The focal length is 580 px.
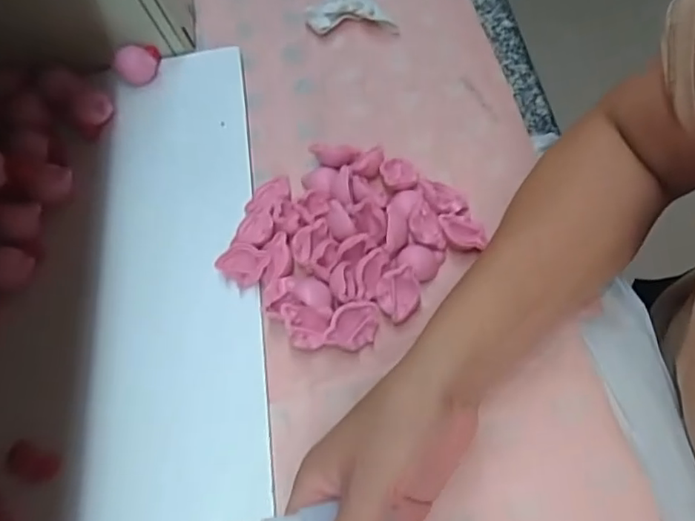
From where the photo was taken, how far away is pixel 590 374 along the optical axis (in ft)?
1.105

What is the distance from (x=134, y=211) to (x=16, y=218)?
7.6 cm

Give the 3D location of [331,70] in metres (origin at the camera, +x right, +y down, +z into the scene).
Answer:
(-0.011, -0.165, 0.499)

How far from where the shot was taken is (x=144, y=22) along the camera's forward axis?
0.505 meters

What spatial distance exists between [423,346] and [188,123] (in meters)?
0.299

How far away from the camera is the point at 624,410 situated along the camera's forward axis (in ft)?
1.065

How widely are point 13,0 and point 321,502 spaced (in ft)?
1.506

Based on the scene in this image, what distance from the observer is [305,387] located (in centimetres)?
38.2

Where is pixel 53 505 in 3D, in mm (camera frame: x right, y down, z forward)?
(-163, 139, 372)

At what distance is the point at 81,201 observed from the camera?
1.524 ft

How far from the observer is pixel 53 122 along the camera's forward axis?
50.2 centimetres

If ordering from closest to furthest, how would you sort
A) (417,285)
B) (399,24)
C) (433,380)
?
1. (433,380)
2. (417,285)
3. (399,24)

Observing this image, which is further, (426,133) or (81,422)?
(426,133)

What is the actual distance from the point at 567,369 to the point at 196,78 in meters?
0.383

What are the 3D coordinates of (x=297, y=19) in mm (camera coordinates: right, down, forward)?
(-43, -226, 545)

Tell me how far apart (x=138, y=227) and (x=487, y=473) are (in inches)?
11.99

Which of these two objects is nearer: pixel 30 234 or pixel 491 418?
pixel 491 418

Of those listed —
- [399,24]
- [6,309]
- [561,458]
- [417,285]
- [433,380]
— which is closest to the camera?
[433,380]

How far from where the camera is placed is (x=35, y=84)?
510 mm

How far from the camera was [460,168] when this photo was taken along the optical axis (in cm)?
42.6

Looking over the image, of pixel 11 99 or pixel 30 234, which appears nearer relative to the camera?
pixel 30 234

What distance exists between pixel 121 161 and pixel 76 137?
0.150 feet

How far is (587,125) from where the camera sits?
33.8 centimetres
